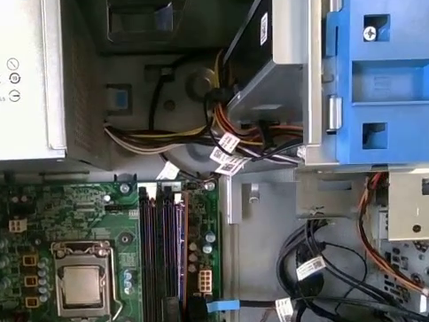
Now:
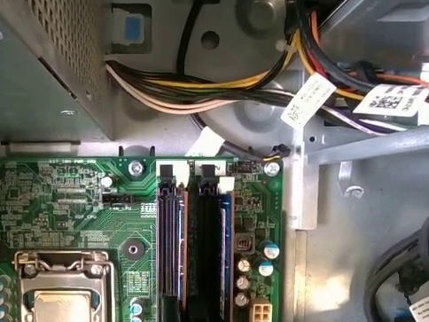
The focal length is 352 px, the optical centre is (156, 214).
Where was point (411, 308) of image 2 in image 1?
[297, 270]
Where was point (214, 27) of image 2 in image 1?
[172, 97]
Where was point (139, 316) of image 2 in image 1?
[130, 280]
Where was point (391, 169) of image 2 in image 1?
[291, 182]
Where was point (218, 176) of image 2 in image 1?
[174, 193]
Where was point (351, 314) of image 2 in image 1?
[269, 277]
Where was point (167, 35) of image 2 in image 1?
[142, 103]
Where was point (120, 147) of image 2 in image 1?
[115, 175]
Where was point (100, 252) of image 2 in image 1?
[104, 241]
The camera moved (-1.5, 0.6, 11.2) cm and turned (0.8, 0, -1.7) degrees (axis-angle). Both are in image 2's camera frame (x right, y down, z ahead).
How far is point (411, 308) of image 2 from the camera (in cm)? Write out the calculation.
In image 1: (297, 270)
Lens distortion: small
With the camera's turn undone = (297, 270) rotated by (-0.8, 0, 1.7) degrees = (296, 279)
Parallax in x = 296 - 411 = -115 px
Pixels from centre = 296 - 156 = 140 px
Depth = (focal length · move right - pixels from centre · move ahead) / parallax = (352 · (-1.5) - 140 · 11.2) / (-115) = (-528 - 1568) / (-115) = -2096 / (-115) = 18.2 cm
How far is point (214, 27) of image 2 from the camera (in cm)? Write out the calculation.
In image 1: (172, 97)
Lens distortion: small
With the camera's turn undone = (172, 97) rotated by (-0.8, 0, 1.7) degrees = (175, 103)
Parallax in y = 103 - 27 = 76 px
Pixels from centre = 103 - 214 = -111 px
Depth = (focal length · move down - pixels from centre · move ahead) / parallax = (352 · 0.6 - (-111) · 11.2) / 76 = (211.2 - (-1243.2)) / 76 = 1454.4 / 76 = 19.1 cm
